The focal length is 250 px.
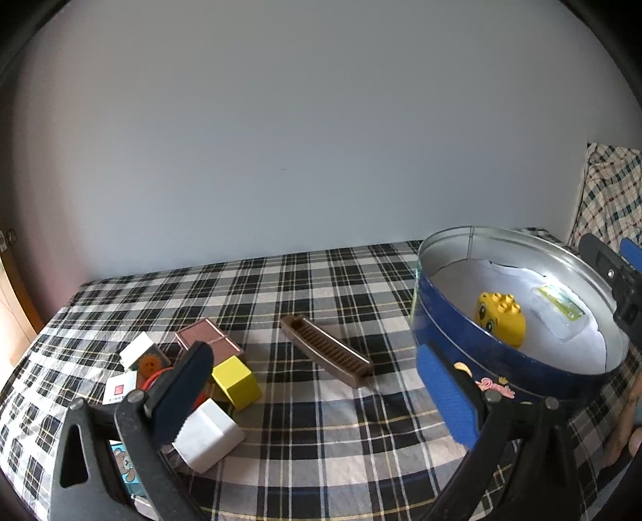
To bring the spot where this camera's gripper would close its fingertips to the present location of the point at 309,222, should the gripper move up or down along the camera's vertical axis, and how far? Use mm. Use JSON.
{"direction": "up", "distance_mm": 117}

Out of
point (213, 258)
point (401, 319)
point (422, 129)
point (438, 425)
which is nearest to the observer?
point (438, 425)

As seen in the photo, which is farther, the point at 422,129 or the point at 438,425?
the point at 422,129

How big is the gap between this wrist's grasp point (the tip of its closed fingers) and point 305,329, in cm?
9.9

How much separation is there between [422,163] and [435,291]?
27.6 cm

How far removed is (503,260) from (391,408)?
0.284m

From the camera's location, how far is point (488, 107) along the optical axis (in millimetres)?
280

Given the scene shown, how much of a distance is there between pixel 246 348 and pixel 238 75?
37.1cm

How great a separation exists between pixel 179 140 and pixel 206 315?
274 mm

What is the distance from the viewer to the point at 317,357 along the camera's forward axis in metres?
0.197

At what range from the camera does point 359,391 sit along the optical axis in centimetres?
17.3

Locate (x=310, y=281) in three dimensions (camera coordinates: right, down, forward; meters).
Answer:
(-0.004, 0.010, 0.321)

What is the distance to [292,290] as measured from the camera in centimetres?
30.8

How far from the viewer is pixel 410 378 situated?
176mm

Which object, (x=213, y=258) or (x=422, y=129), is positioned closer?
(x=422, y=129)

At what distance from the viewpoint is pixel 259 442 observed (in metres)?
0.139

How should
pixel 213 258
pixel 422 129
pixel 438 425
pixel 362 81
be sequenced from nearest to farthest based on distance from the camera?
pixel 438 425 < pixel 362 81 < pixel 422 129 < pixel 213 258

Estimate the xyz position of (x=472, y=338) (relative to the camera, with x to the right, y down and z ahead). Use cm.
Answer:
(10.1, 4.1, 12.9)

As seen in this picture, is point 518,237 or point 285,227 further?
point 285,227

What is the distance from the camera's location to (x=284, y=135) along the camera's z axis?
1.033 feet

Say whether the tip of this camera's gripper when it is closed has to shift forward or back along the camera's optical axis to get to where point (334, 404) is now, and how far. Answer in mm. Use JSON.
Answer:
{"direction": "forward", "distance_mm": 35}

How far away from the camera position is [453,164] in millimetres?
342

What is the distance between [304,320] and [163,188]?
0.320m

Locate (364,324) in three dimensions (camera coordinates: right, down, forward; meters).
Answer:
(0.051, 0.051, 0.241)

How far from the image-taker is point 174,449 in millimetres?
127

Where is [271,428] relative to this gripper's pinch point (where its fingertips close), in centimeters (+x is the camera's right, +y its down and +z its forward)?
(-3.0, 7.6, 2.0)

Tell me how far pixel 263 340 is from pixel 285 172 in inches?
9.55
